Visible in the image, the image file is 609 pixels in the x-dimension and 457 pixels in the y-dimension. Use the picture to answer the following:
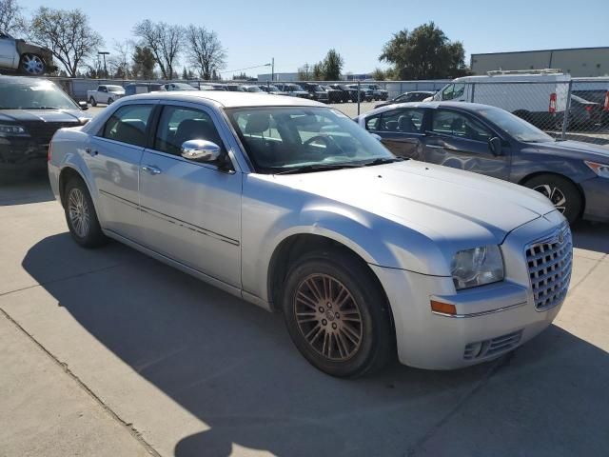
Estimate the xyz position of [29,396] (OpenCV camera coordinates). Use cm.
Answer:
(-152, 93, 275)

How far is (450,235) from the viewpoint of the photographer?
255 centimetres

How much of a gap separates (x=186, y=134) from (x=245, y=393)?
203 centimetres

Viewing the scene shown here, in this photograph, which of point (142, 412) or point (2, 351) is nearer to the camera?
point (142, 412)

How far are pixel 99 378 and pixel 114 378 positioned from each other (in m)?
0.09

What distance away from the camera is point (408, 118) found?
7461 mm

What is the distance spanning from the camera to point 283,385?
9.46 ft

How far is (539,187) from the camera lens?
626cm

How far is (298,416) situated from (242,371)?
0.56m

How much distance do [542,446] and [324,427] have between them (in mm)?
1051

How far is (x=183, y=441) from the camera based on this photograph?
2.41m

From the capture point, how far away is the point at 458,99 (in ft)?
54.2

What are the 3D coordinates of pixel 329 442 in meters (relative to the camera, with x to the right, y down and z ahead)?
(0.12, 1.03, 2.41)

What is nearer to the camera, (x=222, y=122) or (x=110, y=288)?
(x=222, y=122)

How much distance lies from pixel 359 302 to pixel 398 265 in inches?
12.7

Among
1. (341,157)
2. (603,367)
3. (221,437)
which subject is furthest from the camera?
(341,157)

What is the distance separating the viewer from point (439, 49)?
65750 millimetres

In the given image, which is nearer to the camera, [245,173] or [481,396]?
[481,396]

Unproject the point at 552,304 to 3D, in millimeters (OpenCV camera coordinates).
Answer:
(1404, 428, 2822)

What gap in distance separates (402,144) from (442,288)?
5233 mm

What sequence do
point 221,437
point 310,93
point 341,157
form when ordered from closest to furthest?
point 221,437 < point 341,157 < point 310,93

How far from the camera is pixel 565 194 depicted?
606 centimetres

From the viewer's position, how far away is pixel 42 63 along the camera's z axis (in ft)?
63.6
